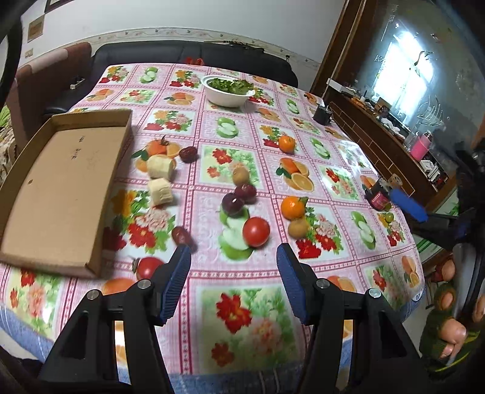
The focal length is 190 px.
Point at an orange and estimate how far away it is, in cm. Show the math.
Location: (292, 207)
Edges: (280, 206), (305, 209)
Apparent span = √((305 − 280)² + (209 − 206)²) = 25 px
Actual span ≈ 3.5 cm
Distance = focal length × actual span ÷ apparent span = 190 × 3.5 ÷ 25 = 26.6 cm
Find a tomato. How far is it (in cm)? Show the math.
Location: (256, 227)
Edges: (256, 217), (256, 247)
Apparent span = 247 − 217 = 30 px
Actual span ≈ 3.4 cm
Distance = focal length × actual span ÷ apparent span = 190 × 3.4 ÷ 30 = 21.5 cm
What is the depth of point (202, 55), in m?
1.149
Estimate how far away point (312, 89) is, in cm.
147.3
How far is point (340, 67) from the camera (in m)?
1.074
